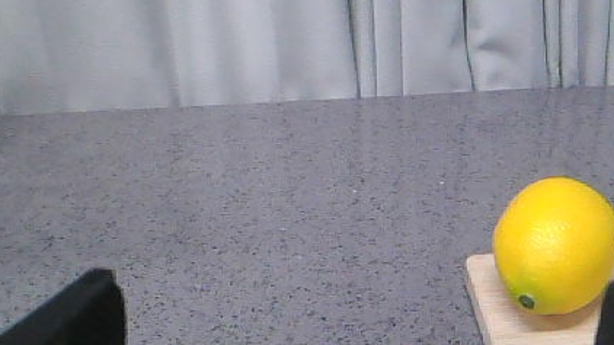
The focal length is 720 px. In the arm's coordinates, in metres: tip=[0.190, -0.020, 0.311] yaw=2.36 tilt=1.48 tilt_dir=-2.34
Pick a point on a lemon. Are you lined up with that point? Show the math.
Lemon: at (557, 243)
Spot straight below the gripper: below the image
Error right in the image ~ 0.104 m
Error up in the image ~ 0.223 m
Image right, in the arm's axes = (cos(yaw), sin(yaw)) = (cos(2.36), sin(2.36)) = (-0.710, 0.704)
Image up, in the arm's axes = (-sin(yaw), cos(yaw)) = (-0.704, -0.710)
Move = error right * image right + error up * image up = 0.104 * (-0.710, 0.704) + 0.223 * (-0.704, -0.710) = (-0.231, -0.085) m
New position = tip + move = (0.190, -0.020) + (-0.231, -0.085) = (-0.041, -0.105) m
Distance to move = sqrt((-0.231)**2 + (-0.085)**2) = 0.246 m
Lined up (within 0.02 m)? 0.246 >= 0.02, so no
